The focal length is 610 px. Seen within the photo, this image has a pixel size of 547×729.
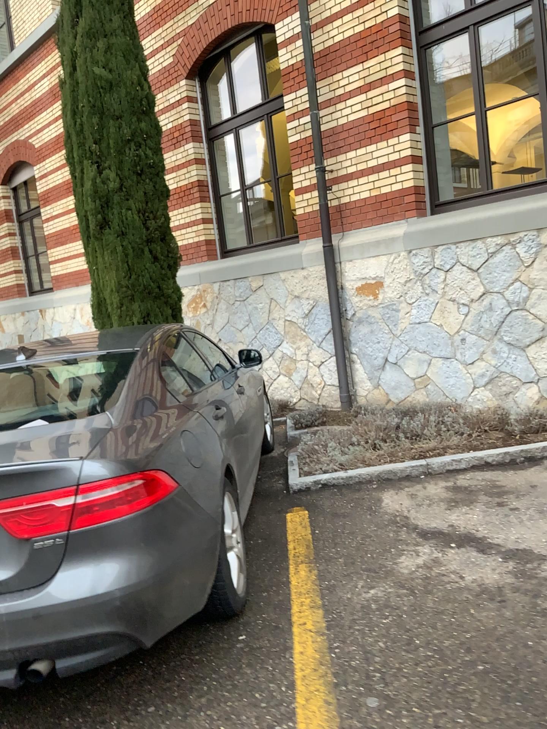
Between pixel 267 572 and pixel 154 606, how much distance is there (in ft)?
3.56

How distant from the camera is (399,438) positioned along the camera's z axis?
4773mm

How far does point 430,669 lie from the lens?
2.21 metres

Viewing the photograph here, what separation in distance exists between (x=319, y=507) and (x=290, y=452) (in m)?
0.79

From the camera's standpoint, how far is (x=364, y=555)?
10.5 feet

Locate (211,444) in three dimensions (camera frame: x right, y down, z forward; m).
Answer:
(-0.28, 0.39, 2.74)

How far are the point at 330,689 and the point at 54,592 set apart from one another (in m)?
1.03

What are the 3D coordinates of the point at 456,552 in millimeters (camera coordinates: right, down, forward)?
(930, 993, 3080)

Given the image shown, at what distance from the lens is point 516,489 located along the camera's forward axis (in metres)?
3.75

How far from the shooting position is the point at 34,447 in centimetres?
227

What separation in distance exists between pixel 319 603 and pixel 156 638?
0.75m

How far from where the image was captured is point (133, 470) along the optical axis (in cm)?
236

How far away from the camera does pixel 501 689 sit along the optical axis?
2.05m

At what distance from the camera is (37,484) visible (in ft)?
6.77

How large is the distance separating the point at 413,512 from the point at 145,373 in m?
1.88

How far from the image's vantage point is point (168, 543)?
7.27 feet

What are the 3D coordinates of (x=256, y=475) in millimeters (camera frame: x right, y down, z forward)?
(-125, 940, 4801)

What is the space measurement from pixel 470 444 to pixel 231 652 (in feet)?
9.11
